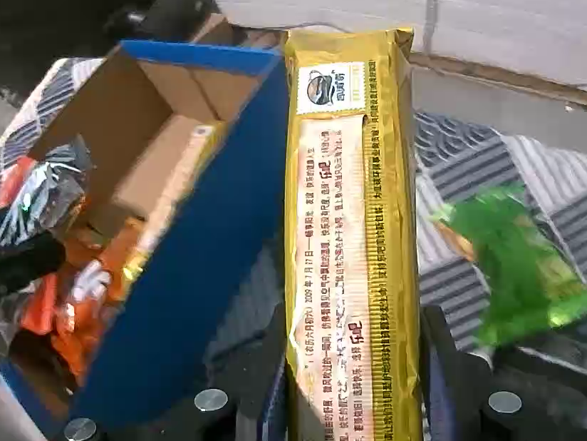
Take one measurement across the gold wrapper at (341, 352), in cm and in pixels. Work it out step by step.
True span ≈ 3.1 cm
Edges: (286, 354), (418, 350)
Span in pixels = √((418 − 286)² + (354 − 350)²) = 132 px
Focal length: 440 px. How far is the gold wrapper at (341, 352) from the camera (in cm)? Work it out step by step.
Depth = focal length × true span ÷ span in pixels = 440 × 3.1 ÷ 132 = 10.3 cm
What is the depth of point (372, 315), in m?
0.10
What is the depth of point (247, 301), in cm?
32.6
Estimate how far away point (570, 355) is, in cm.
26.1
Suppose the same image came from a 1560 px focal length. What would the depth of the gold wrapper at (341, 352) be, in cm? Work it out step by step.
Depth = focal length × true span ÷ span in pixels = 1560 × 3.1 ÷ 132 = 36.6 cm
